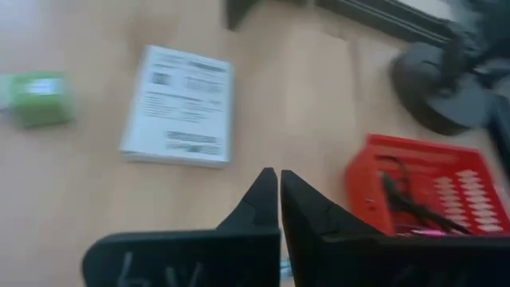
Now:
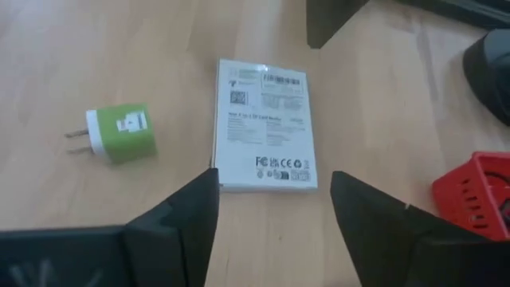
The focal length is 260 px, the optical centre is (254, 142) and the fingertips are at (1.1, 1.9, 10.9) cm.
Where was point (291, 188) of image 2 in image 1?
[200, 160]
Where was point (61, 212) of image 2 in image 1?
out of view
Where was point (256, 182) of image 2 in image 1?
[165, 153]
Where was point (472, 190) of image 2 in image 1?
[368, 171]
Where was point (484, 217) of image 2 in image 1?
[375, 197]
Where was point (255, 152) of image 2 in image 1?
[169, 127]
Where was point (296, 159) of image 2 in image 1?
[209, 136]
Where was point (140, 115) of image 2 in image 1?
[50, 83]
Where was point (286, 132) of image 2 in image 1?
[202, 112]
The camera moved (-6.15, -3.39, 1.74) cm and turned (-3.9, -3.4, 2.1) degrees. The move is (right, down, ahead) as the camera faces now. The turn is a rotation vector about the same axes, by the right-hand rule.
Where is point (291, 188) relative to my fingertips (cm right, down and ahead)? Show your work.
In image 1: (200, 160)
Lens distortion: small
Corrected for the turn = (200, 160) rotated by (3.9, 3.4, -2.1) degrees = (216, 144)
Parallax in x = 216 - 291 = -75 px
Pixels from centre = 216 - 254 = -38 px
Depth = (focal length · move right - pixels from centre · move ahead) / parallax = (260 · (-6.15) - (-38) · 1.74) / (-75) = (-1599 - (-66.12)) / (-75) = -1532.88 / (-75) = 20.4 cm
Right of the camera = (x - centre x) · depth / focal length = (291 - 254) · 20.4 / 260 = 2.9 cm
Down from the camera = (y - centre y) · depth / focal length = (188 - 142) · 20.4 / 260 = 3.6 cm
From the fingertips = (right, down, depth) - fingertips = (2.9, 3.6, 20.4) - (1.1, 1.9, 10.9) = (1.8, 1.7, 9.5) cm
Between the fingers? no
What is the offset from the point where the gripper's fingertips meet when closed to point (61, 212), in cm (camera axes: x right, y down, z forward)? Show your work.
In image 1: out of view, so can't triangulate
Depth by eye ≈ 17.1 cm
Right of the camera ≈ -12.9 cm
Down from the camera ≈ 4.7 cm
From the fingertips = (right, down, depth) - fingertips = (-12.9, 4.7, 17.1) - (1.1, 1.9, 10.9) = (-14.0, 2.8, 6.2) cm
Between the fingers? no
